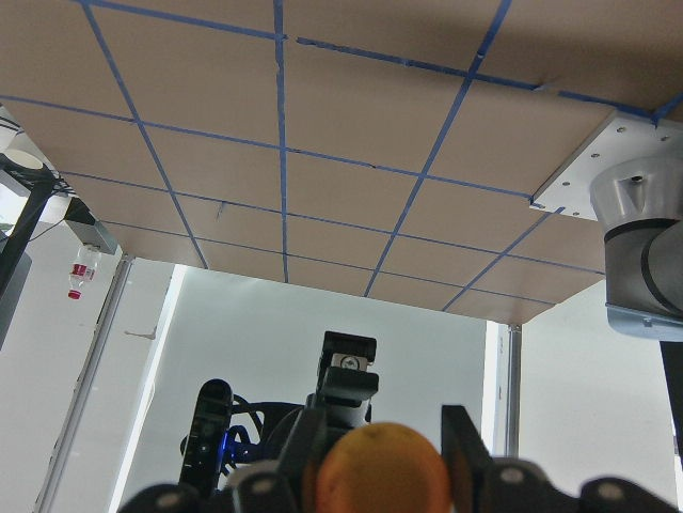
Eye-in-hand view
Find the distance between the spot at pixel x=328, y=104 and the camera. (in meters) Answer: It's roughly 0.702 meters from the lens.
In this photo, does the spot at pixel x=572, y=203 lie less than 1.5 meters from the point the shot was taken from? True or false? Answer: true
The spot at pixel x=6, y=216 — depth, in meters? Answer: It's roughly 1.399 meters from the lens.
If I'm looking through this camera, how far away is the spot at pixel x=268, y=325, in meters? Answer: The camera is 2.503 meters from the spot at pixel x=268, y=325.
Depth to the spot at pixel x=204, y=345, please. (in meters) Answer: About 2.485 meters.
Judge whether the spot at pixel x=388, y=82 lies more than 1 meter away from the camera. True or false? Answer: false
